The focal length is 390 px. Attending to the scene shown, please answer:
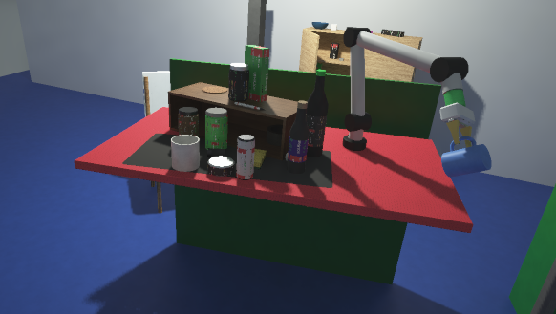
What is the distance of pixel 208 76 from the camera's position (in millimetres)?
1854

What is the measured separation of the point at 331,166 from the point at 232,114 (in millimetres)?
517

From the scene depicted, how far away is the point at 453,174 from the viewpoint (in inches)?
42.34

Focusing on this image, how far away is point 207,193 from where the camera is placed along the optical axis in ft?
6.920

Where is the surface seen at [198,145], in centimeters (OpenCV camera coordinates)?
(-25.3, -3.7, 123.1)

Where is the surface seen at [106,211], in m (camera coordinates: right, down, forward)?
(-1.130, 0.358, 2.527)

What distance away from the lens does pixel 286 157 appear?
133.6 cm

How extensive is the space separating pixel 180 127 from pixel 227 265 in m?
1.019

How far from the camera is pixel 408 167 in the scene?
4.561ft

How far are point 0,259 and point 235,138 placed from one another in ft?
5.117

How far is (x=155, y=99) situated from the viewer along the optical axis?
2.639 meters

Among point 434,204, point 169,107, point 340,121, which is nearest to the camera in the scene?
point 434,204

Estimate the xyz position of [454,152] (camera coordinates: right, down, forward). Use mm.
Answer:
(467, -13, 1073)

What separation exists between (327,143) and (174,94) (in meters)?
0.619

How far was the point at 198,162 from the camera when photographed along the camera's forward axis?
1.253 meters

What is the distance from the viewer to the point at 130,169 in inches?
47.86

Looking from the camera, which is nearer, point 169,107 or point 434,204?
point 434,204

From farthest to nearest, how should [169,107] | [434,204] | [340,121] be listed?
[340,121]
[169,107]
[434,204]

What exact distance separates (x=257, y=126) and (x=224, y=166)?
0.433 meters

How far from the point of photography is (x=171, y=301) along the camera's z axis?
186.9 cm

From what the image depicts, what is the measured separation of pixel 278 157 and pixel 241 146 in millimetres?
235

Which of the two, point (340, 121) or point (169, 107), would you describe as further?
point (340, 121)
